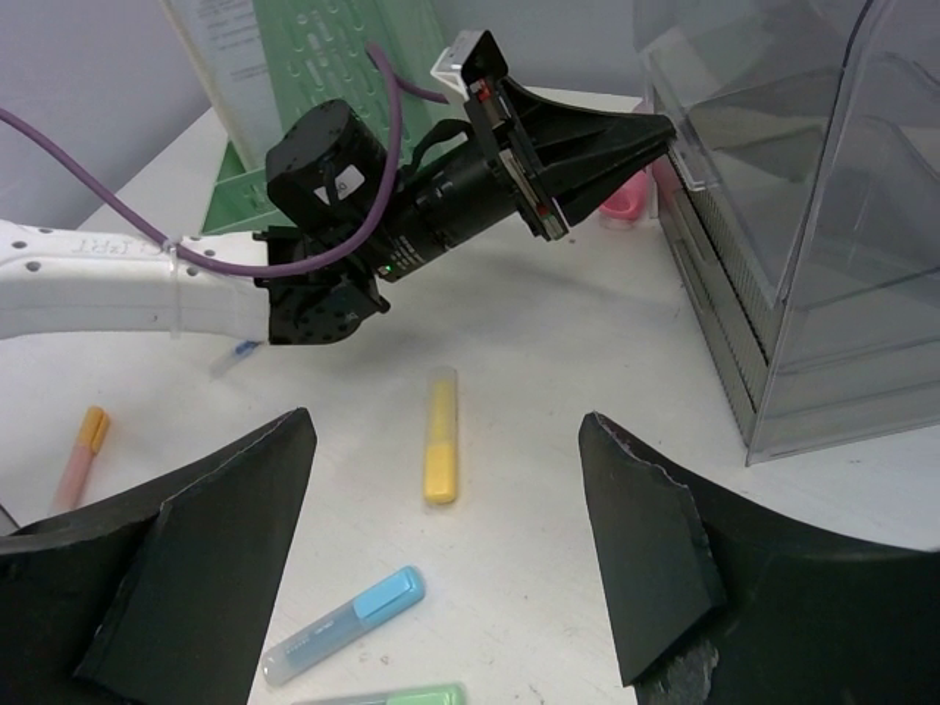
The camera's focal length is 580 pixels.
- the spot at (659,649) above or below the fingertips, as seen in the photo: below
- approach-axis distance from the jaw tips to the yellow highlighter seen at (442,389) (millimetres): 196
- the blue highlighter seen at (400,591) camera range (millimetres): 379
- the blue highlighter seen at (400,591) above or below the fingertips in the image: below
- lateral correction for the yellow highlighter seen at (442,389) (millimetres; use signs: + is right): -17
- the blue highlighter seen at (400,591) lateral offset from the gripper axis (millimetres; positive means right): -40
